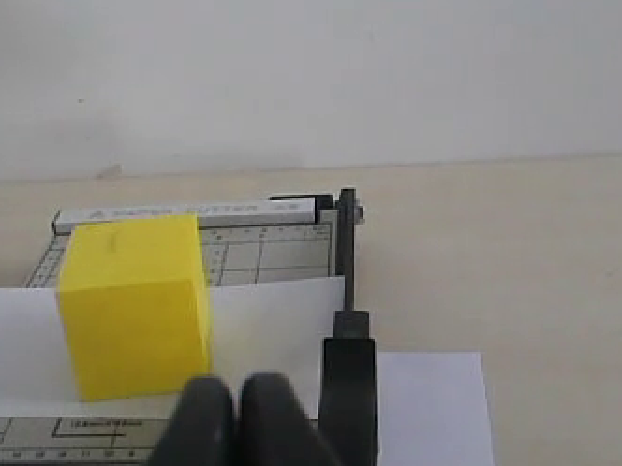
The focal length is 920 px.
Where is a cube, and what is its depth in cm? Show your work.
Position in the image: (133, 298)
Edge pixels: (126, 221), (141, 393)
Span in the image = sqrt((141 - 126)^2 + (393 - 221)^2) = 173 px
True span ≈ 8.0 cm
Depth = focal length * true span / span in the image = 920 * 8.0 / 173 = 42.5 cm
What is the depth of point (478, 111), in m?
0.660
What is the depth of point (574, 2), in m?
0.615
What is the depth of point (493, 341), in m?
0.483
